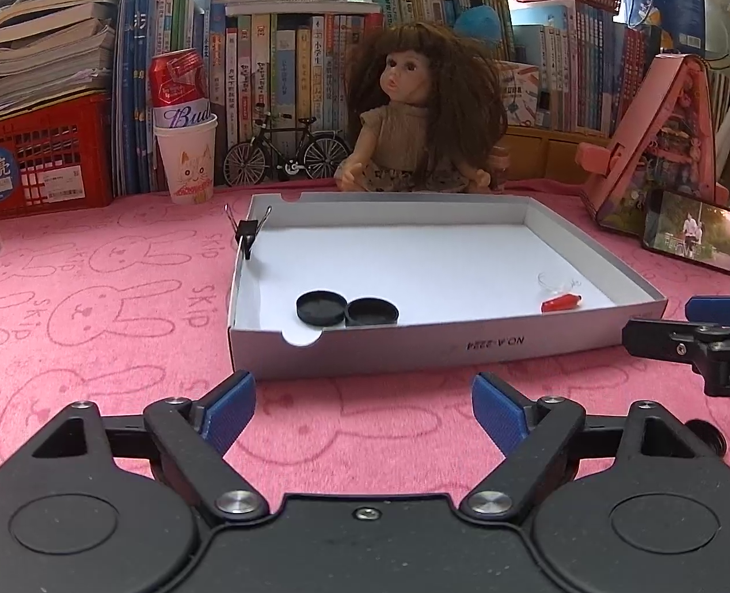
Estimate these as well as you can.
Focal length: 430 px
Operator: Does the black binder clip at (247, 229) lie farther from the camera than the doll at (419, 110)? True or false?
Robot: False
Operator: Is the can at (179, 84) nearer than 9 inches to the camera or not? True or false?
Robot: False
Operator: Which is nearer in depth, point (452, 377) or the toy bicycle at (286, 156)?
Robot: Point (452, 377)
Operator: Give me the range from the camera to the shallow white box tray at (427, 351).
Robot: 23.2 centimetres
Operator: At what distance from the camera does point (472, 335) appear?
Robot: 23.2 centimetres
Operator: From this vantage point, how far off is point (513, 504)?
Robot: 6.0 centimetres
